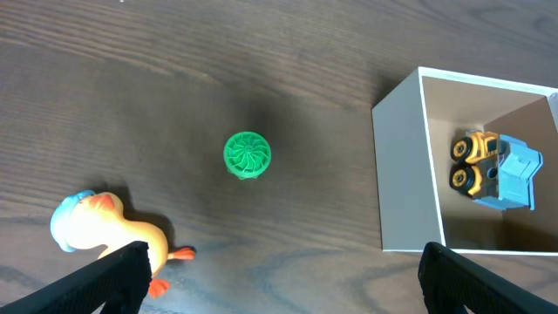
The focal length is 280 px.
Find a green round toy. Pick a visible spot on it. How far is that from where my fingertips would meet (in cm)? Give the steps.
Where the fingertips would meet: pixel (278, 257), depth ≈ 9.5 cm
Green round toy: pixel (247, 152), depth ≈ 30.4 cm
Forward = object depth - fingertip depth = 30.4 - 9.5 = 20.9 cm
Right of the fingertips ≈ -3.6 cm
Down from the fingertips ≈ -3.9 cm
Distance = sqrt(forward^2 + right^2 + down^2) = sqrt(20.9^2 + (-3.6)^2 + (-3.9)^2) = 21.6 cm
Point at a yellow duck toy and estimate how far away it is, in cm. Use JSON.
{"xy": [90, 225], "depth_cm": 24.2}
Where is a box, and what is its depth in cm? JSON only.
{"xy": [442, 104], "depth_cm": 35.4}
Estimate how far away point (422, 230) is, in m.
0.262
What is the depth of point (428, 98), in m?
0.343
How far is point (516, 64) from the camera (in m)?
0.479
